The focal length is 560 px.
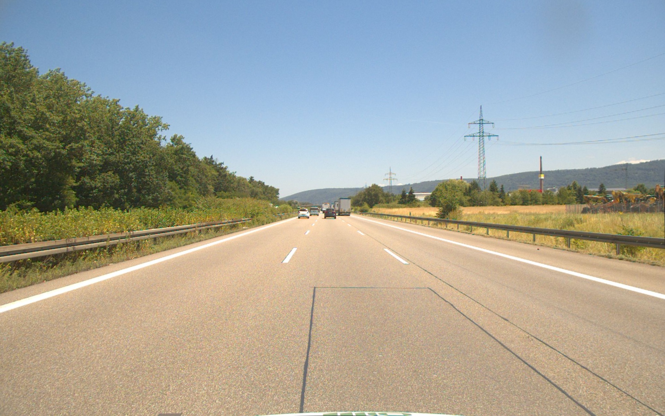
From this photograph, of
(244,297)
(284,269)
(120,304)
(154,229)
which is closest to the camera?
(120,304)

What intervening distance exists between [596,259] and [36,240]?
15557 millimetres

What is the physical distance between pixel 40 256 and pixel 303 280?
5.75 meters

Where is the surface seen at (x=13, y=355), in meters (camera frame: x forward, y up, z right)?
(5.78, -1.48, -3.36)

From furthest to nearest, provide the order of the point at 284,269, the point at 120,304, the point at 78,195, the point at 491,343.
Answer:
1. the point at 78,195
2. the point at 284,269
3. the point at 120,304
4. the point at 491,343

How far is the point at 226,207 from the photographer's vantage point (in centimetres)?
3939

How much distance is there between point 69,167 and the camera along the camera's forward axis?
211 ft

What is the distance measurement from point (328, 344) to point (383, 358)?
0.84m

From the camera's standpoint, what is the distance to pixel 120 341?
6420 mm

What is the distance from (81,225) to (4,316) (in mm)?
6583

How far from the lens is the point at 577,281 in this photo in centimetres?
1217

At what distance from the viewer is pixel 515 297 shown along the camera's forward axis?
1000cm

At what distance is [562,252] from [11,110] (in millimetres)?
52911

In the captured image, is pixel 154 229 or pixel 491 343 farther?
pixel 154 229

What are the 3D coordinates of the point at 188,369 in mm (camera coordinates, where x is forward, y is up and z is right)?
(5325, -1490, -1422)

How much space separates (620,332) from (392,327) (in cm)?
288

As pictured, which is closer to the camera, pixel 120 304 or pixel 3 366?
pixel 3 366

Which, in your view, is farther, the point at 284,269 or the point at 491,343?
the point at 284,269

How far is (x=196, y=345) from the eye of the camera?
6230 millimetres

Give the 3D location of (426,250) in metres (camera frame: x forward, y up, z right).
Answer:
(21.29, -1.65, 3.37)

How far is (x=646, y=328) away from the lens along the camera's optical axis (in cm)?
738

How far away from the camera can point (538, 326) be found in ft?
24.3

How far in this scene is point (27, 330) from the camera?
277 inches
